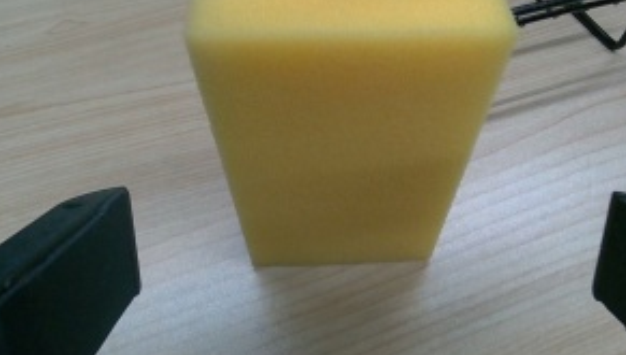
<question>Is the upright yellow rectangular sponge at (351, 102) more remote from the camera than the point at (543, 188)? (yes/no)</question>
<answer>No</answer>
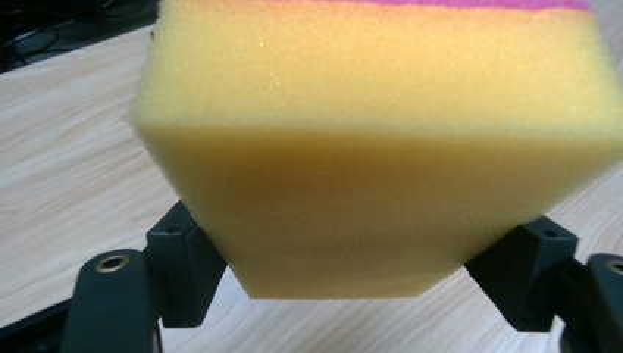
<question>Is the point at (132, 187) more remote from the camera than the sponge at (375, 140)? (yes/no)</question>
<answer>Yes</answer>
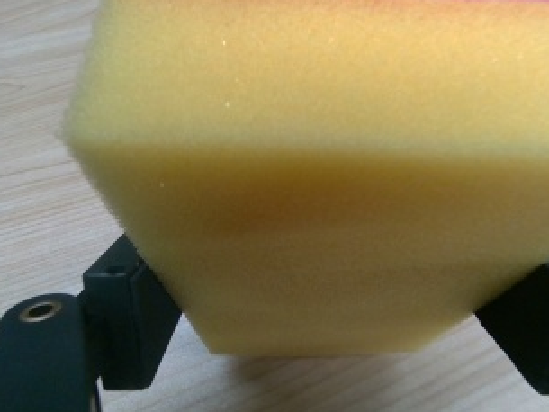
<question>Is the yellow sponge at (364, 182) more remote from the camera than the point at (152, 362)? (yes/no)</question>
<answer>No</answer>
